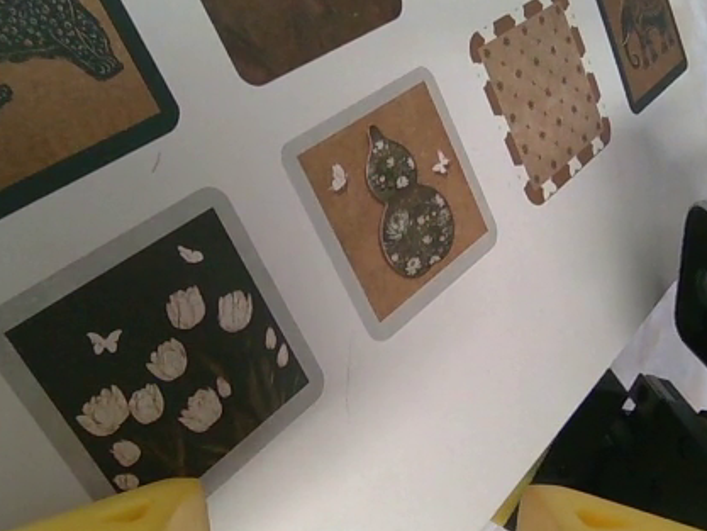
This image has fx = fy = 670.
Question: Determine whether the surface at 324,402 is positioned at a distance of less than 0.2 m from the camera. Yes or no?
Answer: yes

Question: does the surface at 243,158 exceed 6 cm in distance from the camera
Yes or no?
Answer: yes

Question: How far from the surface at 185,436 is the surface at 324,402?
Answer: 2.5 cm

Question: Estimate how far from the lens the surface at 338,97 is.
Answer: 11.4 cm

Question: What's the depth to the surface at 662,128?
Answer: 18.7 cm

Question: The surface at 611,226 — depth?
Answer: 17.0 cm

